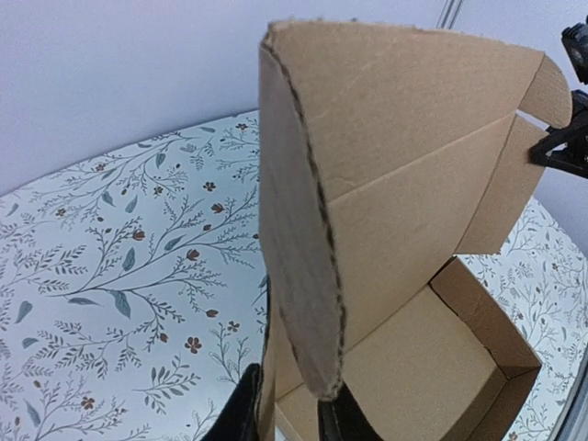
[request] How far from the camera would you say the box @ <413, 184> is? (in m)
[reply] 0.14
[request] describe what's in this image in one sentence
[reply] A wrist camera view of an open, empty brown cardboard box with its lid raised, on a white surface with a floral print, with black gripper fingers at the bottom edge and another black gripper at the right.
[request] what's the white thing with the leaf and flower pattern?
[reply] It's a floral-print covering on the surface under the other items.
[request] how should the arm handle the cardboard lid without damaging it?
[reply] Grip the edge lightly and fold slowly along the crease.
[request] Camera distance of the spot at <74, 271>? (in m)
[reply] 0.30
